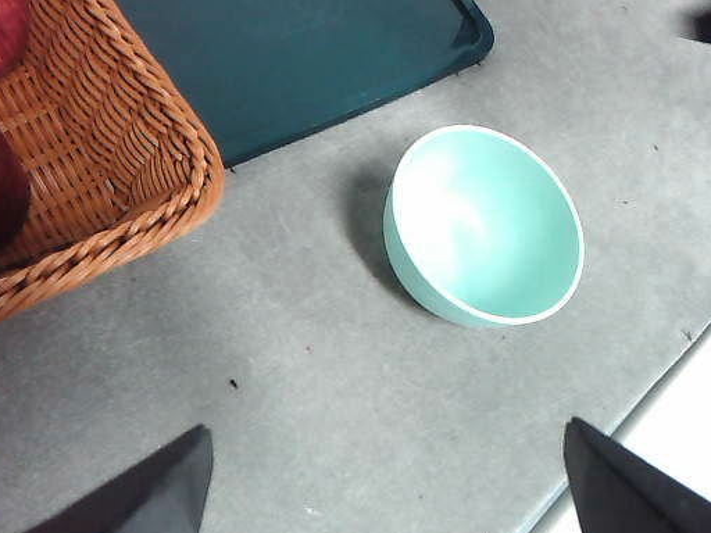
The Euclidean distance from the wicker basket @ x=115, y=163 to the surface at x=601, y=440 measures 11.0 in.
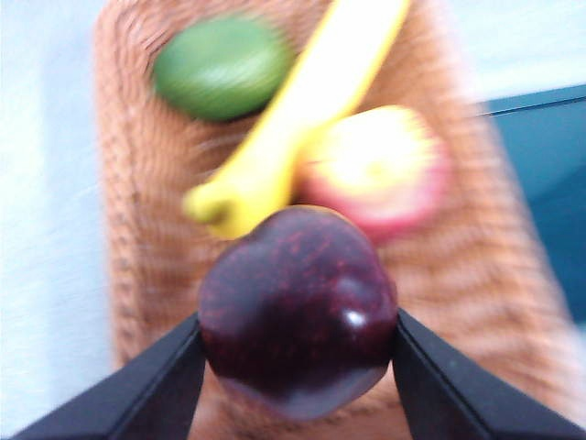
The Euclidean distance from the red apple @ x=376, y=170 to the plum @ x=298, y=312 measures 4.9 in.
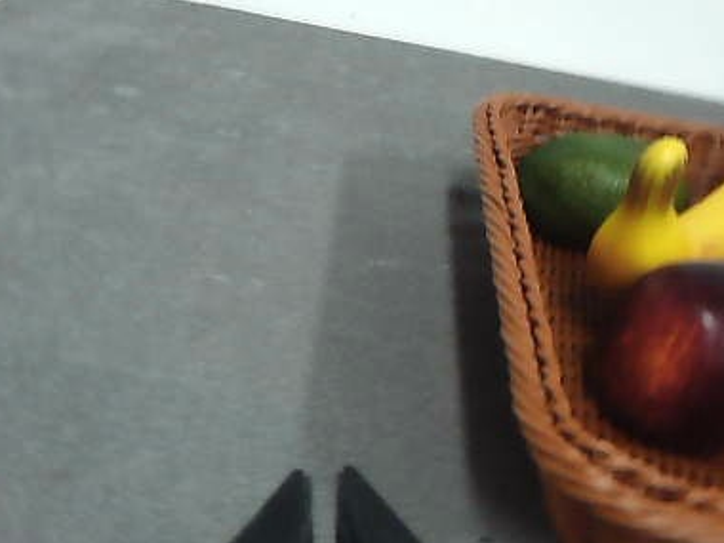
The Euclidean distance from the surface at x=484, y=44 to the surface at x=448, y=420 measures 18.6 in.
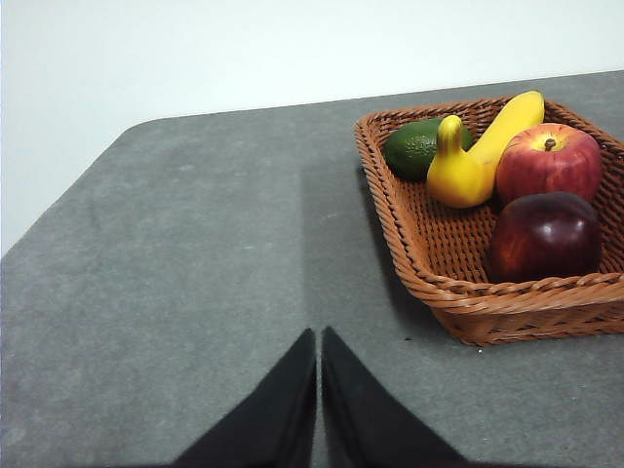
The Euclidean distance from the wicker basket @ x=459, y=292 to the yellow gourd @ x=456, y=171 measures 5.1 in.
